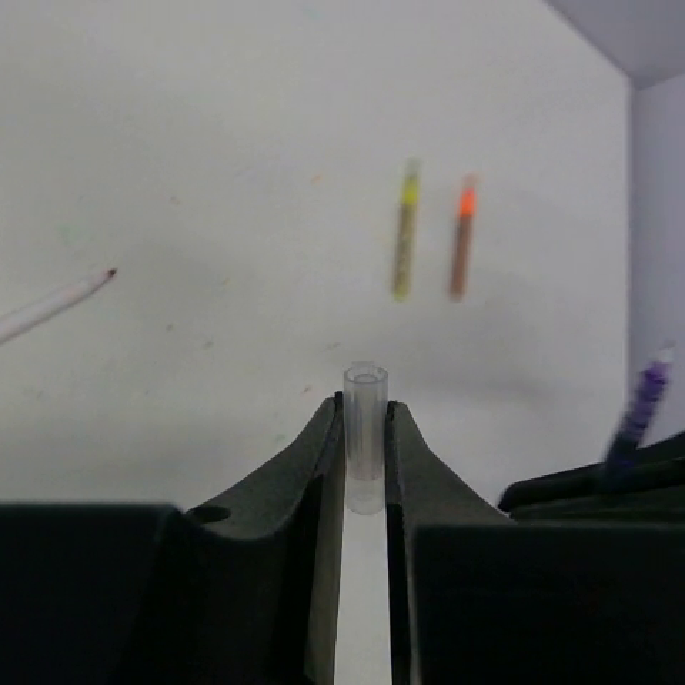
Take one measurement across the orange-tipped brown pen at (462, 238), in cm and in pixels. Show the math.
Physical span ≈ 12.2 cm
Edges: (456, 300), (470, 174)
Span in the image = √((470 − 456)² + (300 − 174)²) = 127 px
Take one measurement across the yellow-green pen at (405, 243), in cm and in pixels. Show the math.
Physical span ≈ 12.1 cm
Edges: (400, 300), (413, 159)
Span in the image = √((413 − 400)² + (300 − 159)²) = 142 px
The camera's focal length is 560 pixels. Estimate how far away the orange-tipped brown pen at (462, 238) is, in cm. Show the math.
Distance from the camera = focal length × physical span / span in the image = 560 × 12.2 / 127 = 53.8 cm
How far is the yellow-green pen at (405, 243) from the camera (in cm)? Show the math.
Distance from the camera = focal length × physical span / span in the image = 560 × 12.1 / 142 = 47.7 cm
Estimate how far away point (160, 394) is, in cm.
32.2
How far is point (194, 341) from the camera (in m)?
0.337
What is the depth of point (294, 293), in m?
0.387
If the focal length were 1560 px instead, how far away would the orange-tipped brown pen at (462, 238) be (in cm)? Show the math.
Distance from the camera = focal length × physical span / span in the image = 1560 × 12.2 / 127 = 149.9 cm
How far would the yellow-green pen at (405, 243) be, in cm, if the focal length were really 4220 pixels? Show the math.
Distance from the camera = focal length × physical span / span in the image = 4220 × 12.1 / 142 = 359.6 cm
